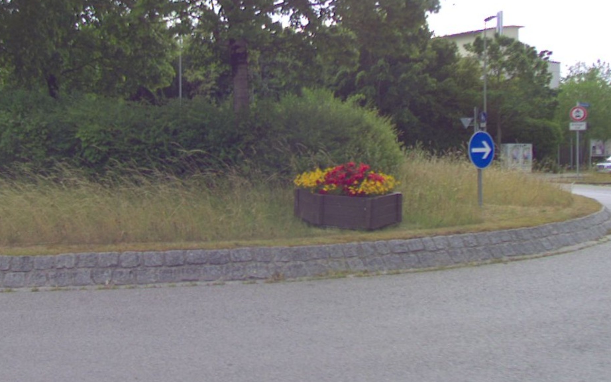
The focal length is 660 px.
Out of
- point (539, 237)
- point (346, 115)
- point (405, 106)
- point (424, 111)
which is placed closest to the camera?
point (539, 237)

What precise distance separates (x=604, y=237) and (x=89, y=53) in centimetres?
1847

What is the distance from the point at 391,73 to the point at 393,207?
27.6 metres

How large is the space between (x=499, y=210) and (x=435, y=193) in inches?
56.1

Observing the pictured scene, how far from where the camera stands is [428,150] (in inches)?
554

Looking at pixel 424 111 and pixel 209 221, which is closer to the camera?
pixel 209 221

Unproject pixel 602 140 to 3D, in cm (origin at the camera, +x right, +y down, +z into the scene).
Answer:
(1840, -322, 4539)

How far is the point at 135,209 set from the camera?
7589mm

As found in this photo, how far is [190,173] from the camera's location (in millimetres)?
10514

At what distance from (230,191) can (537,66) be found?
32517mm

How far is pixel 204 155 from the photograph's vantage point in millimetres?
10840

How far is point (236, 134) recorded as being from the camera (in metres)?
11.0

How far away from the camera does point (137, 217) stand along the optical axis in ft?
23.7

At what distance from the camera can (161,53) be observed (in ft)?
70.1

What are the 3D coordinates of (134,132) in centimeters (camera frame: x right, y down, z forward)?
(-275, -90, 1034)

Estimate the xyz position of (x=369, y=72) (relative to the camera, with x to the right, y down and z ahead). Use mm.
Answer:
(3301, -6098, 35695)

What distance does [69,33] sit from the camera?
18.5 metres

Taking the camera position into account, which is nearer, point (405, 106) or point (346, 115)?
point (346, 115)

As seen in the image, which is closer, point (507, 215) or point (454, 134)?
point (507, 215)

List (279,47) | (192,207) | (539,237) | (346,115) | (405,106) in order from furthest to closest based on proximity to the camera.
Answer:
1. (405,106)
2. (279,47)
3. (346,115)
4. (539,237)
5. (192,207)

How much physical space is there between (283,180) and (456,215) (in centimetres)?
293

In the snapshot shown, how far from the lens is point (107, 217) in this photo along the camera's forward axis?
7.16 meters

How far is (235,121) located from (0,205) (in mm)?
4572
